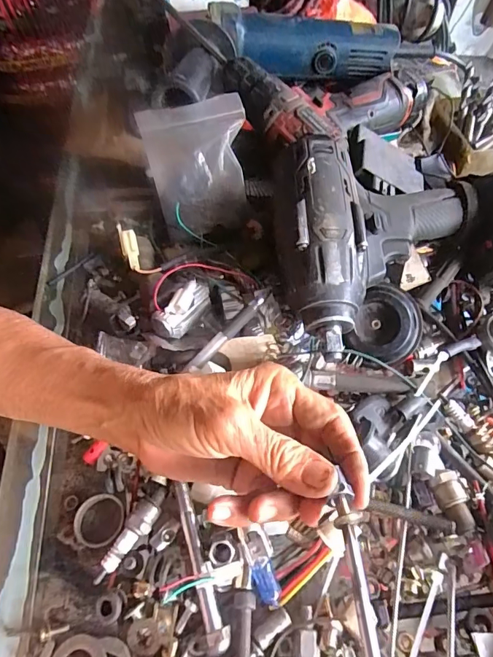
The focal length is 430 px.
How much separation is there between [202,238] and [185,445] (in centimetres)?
21.4

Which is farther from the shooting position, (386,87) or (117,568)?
(386,87)

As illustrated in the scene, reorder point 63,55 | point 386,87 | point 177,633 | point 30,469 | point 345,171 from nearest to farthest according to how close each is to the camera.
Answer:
1. point 177,633
2. point 30,469
3. point 345,171
4. point 386,87
5. point 63,55

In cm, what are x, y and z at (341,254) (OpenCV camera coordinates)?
(6.7, -5.3, 29.9)

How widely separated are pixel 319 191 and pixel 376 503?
0.219 m

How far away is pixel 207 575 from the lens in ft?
0.800

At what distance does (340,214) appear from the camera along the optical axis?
0.308 meters

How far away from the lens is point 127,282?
0.385m

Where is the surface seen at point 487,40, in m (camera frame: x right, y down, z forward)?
(0.998, -1.194, 1.710)

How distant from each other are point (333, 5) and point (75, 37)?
0.988 meters

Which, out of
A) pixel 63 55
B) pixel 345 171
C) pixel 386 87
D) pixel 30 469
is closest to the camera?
pixel 30 469

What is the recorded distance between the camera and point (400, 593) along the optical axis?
0.253 m

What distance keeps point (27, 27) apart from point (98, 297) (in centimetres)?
127.0

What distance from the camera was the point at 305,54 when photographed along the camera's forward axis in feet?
1.521

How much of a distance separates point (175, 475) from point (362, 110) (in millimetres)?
385

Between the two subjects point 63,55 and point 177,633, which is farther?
point 63,55

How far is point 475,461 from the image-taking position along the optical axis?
0.975ft

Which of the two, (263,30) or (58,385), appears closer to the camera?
(58,385)

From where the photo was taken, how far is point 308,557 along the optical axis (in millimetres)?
261

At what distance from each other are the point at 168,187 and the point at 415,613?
0.363 metres

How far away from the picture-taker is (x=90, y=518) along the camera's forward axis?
0.285m

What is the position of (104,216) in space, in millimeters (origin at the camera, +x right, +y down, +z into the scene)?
(-134, -107, 414)

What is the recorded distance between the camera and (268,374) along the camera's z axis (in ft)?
0.784
